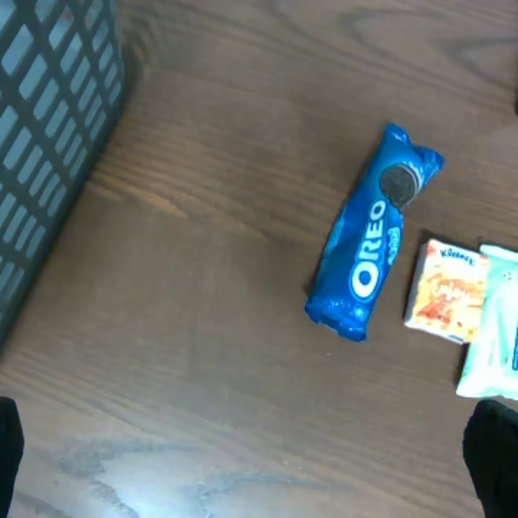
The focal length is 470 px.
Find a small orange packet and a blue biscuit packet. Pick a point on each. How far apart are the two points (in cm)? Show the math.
Small orange packet: at (449, 278), depth ≈ 36.9 cm
Blue biscuit packet: at (363, 243), depth ≈ 38.1 cm
Gap across the image ≈ 7.1 cm
Depth gap = 38.1 - 36.9 = 1.2 cm
Distance = sqrt(gap across the image^2 + depth gap^2) = sqrt(7.1^2 + 1.2^2) = 7.2 cm
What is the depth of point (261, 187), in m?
0.42
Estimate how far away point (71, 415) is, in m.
0.37
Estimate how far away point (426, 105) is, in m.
0.45
